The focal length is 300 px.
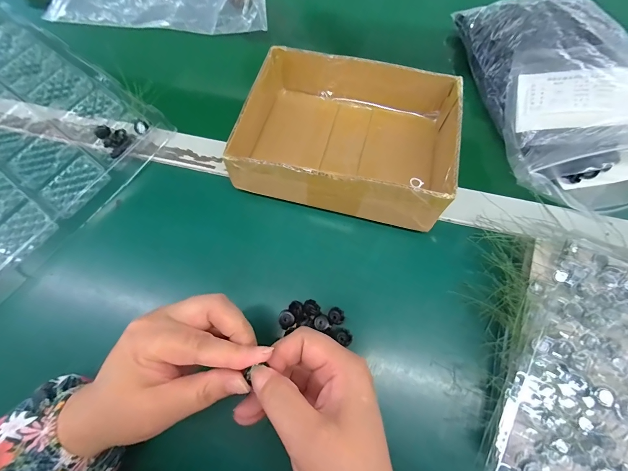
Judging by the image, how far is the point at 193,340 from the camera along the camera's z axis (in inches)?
6.75

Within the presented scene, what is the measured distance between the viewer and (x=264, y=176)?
0.919 ft

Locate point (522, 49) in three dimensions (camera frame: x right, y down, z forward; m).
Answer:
(0.226, -0.202, 0.325)

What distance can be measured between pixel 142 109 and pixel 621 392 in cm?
49.9

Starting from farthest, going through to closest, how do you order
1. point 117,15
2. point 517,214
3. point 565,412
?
point 117,15 > point 517,214 > point 565,412

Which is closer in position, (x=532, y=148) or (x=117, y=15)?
(x=532, y=148)

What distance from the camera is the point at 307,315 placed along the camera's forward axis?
271mm

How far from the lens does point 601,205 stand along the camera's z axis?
1.003 ft

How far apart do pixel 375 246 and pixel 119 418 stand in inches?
9.40

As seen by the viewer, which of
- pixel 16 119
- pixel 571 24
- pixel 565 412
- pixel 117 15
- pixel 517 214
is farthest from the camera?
pixel 117 15

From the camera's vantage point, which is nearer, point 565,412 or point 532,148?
point 565,412

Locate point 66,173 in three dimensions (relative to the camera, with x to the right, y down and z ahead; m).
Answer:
(-0.272, -0.069, 0.331)

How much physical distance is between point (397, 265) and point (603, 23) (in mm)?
359

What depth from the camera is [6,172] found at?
335mm

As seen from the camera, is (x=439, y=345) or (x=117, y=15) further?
(x=117, y=15)

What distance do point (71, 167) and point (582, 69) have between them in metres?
0.558

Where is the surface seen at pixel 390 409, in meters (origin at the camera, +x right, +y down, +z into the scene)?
(0.068, 0.153, 0.264)

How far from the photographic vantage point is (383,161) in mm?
328

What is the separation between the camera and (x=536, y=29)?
0.325 meters

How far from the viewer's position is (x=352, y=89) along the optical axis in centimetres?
35.5

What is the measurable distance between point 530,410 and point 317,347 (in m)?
0.175

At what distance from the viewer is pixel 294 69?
34.2 cm

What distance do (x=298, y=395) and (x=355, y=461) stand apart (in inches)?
1.66
